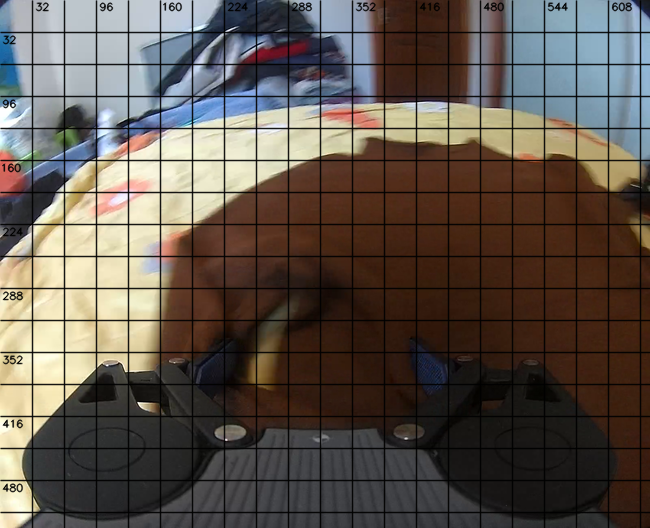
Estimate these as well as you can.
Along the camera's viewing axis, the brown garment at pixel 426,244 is 20 centimetres out.
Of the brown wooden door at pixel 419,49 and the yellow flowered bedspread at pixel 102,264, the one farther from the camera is the brown wooden door.
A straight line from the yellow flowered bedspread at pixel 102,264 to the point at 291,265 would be 19 centimetres long.
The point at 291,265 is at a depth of 17 centimetres.
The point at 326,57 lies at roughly 163 centimetres from the camera.
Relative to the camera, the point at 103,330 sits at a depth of 17 centimetres.
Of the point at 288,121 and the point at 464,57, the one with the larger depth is the point at 464,57.
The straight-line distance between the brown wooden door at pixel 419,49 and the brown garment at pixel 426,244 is 251 centimetres.
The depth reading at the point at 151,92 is 179 centimetres.
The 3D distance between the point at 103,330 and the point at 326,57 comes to 206 centimetres.
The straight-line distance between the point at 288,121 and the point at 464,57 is 246 centimetres.
